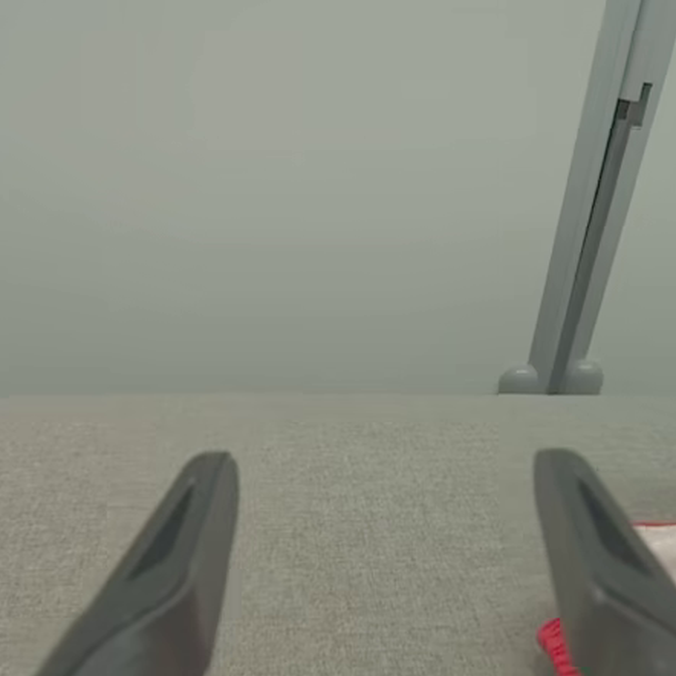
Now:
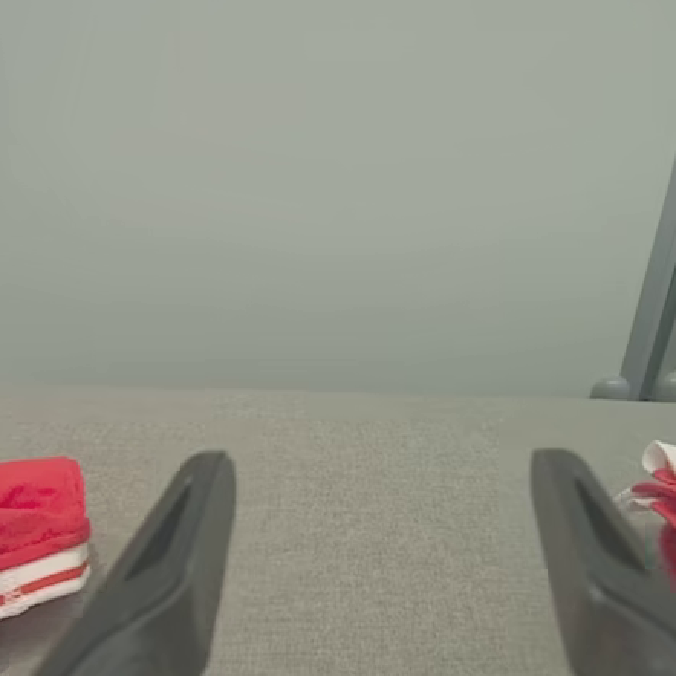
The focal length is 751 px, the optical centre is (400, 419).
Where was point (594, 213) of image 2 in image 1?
[494, 191]
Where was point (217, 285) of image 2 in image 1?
[76, 273]
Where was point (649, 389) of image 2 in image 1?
[558, 379]
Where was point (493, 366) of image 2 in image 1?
[392, 358]
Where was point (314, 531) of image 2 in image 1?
hidden
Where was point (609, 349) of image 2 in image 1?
[514, 339]
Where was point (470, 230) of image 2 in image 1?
[360, 209]
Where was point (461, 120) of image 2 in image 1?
[344, 86]
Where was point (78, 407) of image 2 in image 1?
out of view
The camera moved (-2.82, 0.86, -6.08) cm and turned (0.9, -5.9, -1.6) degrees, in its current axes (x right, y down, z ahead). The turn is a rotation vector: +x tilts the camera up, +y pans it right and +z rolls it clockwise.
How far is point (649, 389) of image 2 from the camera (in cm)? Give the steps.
In image 1: (558, 379)
Lens distortion: small
Corrected for the turn = (558, 379) rotated by (-0.9, 5.9, 1.6) degrees = (642, 396)
Shift in x = 642 - 649 = -7 px, too small to triangulate
Estimated depth ≈ 80.6 cm
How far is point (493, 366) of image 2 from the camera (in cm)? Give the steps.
In image 1: (392, 358)
Lens distortion: small
Corrected for the turn = (392, 358) rotated by (-0.9, 5.9, 1.6) degrees = (471, 371)
Shift in x = 471 - 493 = -22 px
Pixels from centre = 471 - 400 = 71 px
Depth = (focal length · move right - pixels from centre · move ahead) / shift = (751 · (-2.82) - 71 · (-6.08)) / (-22) = (-2117.82 - (-431.68)) / (-22) = -1686.14 / (-22) = 76.6 cm
